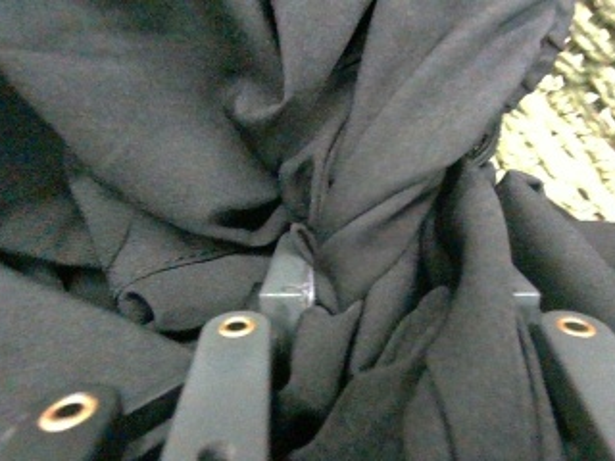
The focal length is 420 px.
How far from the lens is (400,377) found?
65 mm

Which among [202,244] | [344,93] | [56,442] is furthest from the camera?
[202,244]

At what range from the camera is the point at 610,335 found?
63mm

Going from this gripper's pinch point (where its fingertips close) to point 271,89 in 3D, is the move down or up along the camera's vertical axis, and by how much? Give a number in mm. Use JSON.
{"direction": "up", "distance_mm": 35}

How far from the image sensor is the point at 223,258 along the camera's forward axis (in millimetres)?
105

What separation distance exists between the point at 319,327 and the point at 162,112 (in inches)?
2.14

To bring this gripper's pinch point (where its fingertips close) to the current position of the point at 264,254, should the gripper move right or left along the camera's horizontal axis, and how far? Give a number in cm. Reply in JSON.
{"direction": "left", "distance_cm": 3.1}

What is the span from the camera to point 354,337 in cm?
8.1

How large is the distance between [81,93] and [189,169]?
23mm

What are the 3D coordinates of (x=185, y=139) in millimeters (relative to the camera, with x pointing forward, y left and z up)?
(98, 27, 21)

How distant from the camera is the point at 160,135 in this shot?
3.44 inches

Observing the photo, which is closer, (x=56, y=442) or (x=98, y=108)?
(x=56, y=442)

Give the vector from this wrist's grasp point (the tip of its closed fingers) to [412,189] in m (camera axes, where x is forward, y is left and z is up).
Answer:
(-0.034, 0.000, 0.015)

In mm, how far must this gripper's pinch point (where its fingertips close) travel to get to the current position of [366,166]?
41

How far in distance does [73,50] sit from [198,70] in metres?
0.03

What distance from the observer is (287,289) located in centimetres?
8.5

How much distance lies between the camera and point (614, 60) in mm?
123

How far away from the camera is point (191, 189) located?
0.09m

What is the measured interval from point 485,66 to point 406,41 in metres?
0.01

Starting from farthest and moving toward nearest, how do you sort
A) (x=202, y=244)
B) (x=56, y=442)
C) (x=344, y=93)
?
(x=202, y=244) > (x=344, y=93) > (x=56, y=442)

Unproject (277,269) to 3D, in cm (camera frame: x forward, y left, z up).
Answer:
(9.1, 0.6, -0.8)

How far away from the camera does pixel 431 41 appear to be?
0.07 m

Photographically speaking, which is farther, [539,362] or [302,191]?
[302,191]

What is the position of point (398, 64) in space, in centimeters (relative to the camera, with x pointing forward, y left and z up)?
(7.2, -1.6, 2.9)

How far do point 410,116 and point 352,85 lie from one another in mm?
14

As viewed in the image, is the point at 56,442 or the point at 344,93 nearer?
the point at 56,442

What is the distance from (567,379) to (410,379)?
2.3cm
